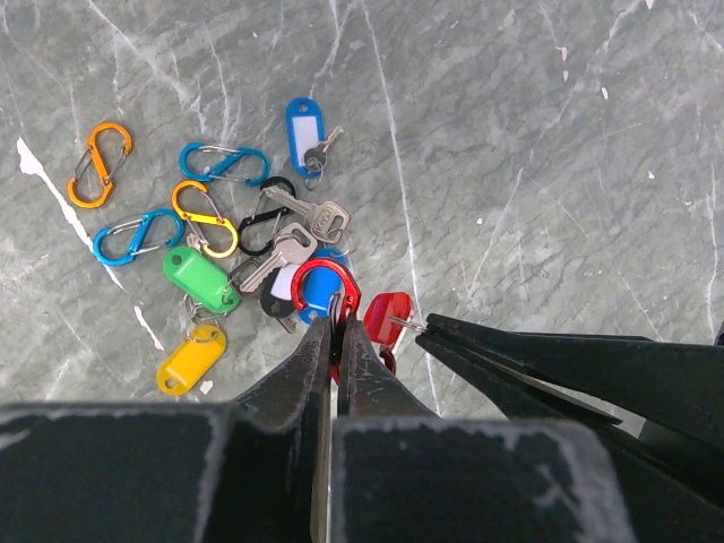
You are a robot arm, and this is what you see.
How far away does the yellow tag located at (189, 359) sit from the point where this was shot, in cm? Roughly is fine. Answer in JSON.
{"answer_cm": 26}
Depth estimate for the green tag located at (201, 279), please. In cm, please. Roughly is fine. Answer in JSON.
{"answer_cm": 26}
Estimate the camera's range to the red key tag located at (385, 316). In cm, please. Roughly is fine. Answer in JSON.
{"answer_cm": 17}
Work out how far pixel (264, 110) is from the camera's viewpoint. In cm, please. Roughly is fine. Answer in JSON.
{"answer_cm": 27}
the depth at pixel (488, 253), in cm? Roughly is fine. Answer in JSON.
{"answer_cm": 29}
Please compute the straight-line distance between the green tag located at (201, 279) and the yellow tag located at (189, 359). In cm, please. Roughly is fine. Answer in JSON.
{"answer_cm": 5}
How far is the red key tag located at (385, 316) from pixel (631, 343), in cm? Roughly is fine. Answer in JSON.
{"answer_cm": 9}
